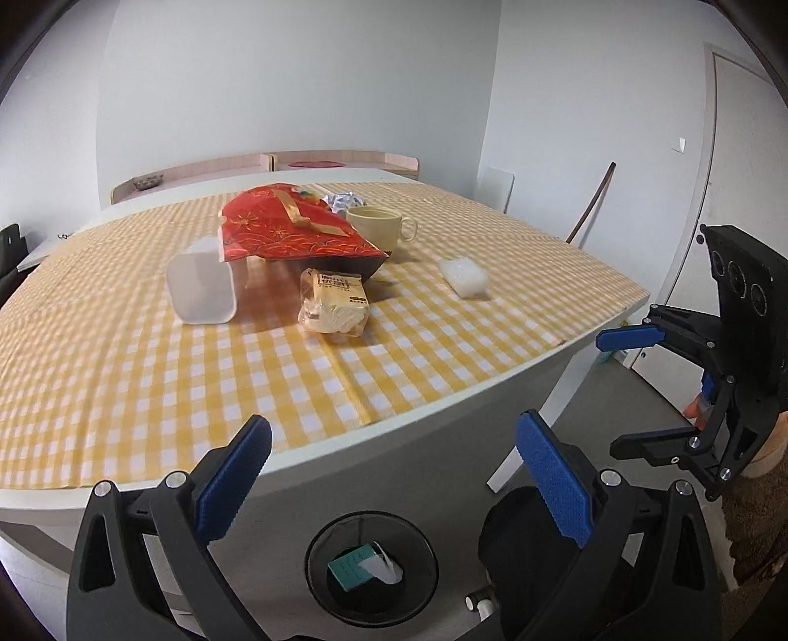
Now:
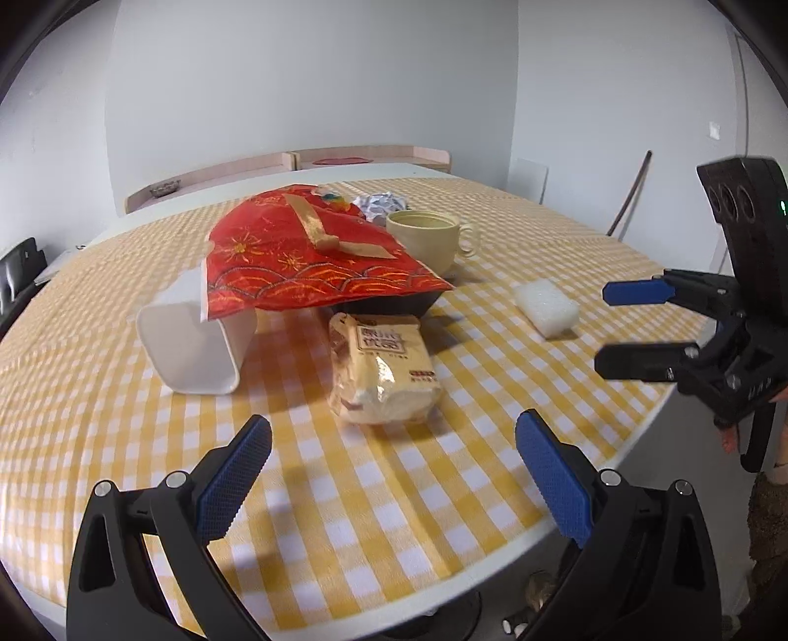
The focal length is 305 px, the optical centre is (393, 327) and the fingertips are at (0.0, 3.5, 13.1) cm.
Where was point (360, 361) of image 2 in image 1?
[319, 290]
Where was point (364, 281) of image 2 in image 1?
[325, 246]
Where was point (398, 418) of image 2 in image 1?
[342, 330]
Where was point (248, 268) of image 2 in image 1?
[250, 233]
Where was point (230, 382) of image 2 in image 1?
[228, 314]
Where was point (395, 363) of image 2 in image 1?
[341, 292]
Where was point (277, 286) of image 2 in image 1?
[269, 245]
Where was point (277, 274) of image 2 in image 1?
[268, 239]
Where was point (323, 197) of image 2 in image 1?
[300, 194]
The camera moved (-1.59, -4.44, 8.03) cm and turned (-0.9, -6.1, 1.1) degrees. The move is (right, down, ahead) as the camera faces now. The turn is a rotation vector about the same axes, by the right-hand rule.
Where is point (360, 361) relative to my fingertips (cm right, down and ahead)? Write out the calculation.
In image 1: (319, 290)
Lens distortion: small
Without the rotation = (319, 290) rotated by (0.9, 6.1, -1.1) degrees = (352, 287)
Parallax in y = 287 - 361 = -74 px
Pixels from centre = 287 - 327 = -40 px
Depth = (focal length * move down - pixels from centre * move ahead) / parallax = (305 * (-4.44) - (-40) * 8.03) / (-74) = (-1354.2 - (-321.2)) / (-74) = -1033 / (-74) = 14.0 cm
Right of the camera = (x - centre x) * depth / focal length = (360 - 393) * 14.0 / 305 = -1.5 cm
Down from the camera = (y - centre y) * depth / focal length = (361 - 327) * 14.0 / 305 = 1.6 cm
From the fingertips = (right, down, depth) - fingertips = (-1.5, 1.6, 14.0) - (0.0, 3.5, 13.1) = (-1.5, -1.9, 0.9) cm
If I closed now, would that point be between the fingertips? maybe
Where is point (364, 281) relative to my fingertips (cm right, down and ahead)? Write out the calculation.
In image 1: (325, 246)
Lens distortion: too large to triangulate
Estimated depth ≈ 16.8 cm
Right of the camera = (x - centre x) * depth / focal length = (364 - 393) * 16.8 / 305 = -1.6 cm
Down from the camera = (y - centre y) * depth / focal length = (281 - 327) * 16.8 / 305 = -2.5 cm
From the fingertips = (right, down, depth) - fingertips = (-1.6, -2.5, 16.8) - (0.0, 3.5, 13.1) = (-1.6, -6.0, 3.7) cm
If I closed now, would that point be between the fingertips? no
